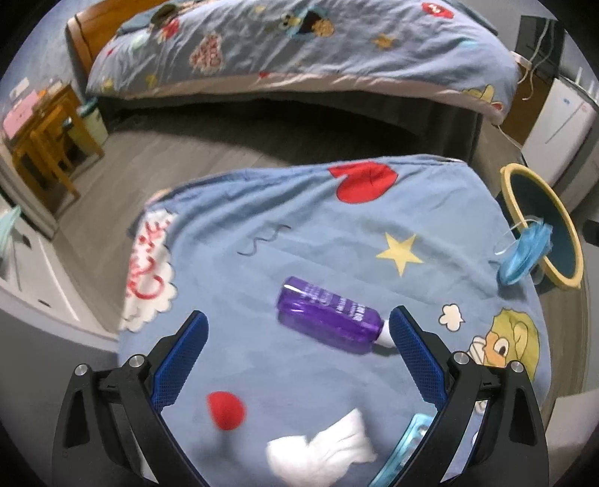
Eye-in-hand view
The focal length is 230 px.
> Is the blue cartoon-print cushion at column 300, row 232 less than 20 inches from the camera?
Yes
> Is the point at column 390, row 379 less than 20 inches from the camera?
Yes
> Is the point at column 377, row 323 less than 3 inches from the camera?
No
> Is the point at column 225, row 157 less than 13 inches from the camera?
No
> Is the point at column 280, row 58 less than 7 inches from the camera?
No
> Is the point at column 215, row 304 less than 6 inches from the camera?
No
